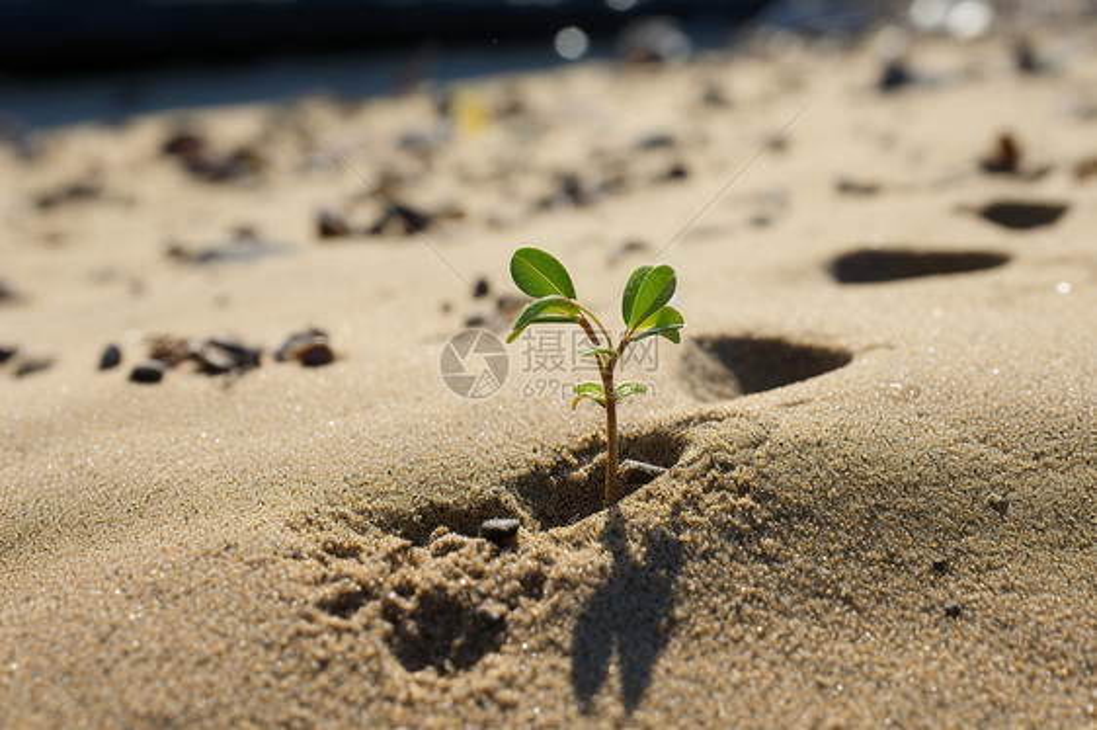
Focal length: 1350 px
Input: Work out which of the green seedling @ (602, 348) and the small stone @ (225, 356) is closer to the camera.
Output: the green seedling
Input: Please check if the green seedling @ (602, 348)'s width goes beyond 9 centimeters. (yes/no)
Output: no
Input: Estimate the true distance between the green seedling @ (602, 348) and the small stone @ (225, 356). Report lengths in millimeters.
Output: 185 millimeters
